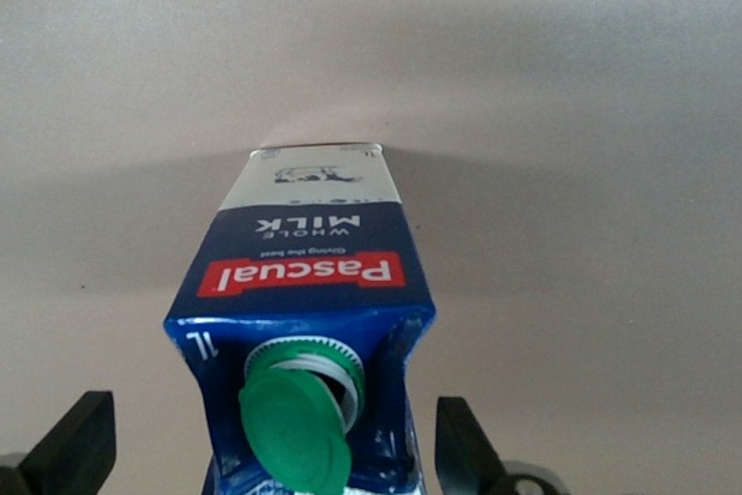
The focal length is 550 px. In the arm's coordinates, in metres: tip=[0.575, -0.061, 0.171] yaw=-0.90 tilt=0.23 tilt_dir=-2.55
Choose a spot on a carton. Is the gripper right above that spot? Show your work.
Carton: pixel (306, 275)
Where the gripper would land: (276, 425)
Offset right in the picture ≈ 0.009 m
Offset up in the picture ≈ 0.047 m
Picture right, in the arm's axes = (cos(yaw), sin(yaw)) = (cos(-0.90), sin(-0.90)) = (0.622, -0.783)
Picture up, in the arm's axes = (-sin(yaw), cos(yaw)) = (0.783, 0.622)
Move = offset right · picture right + offset up · picture up = 0.009 · (0.622, -0.783) + 0.047 · (0.783, 0.622) = (0.042, 0.022) m
Target = tip + move = (0.575, -0.061) + (0.042, 0.022) = (0.617, -0.039) m
Distance to move = √(0.042² + 0.022²) = 0.047 m
Lined up (within 0.02 m)? 0.047 ≥ 0.02, so no
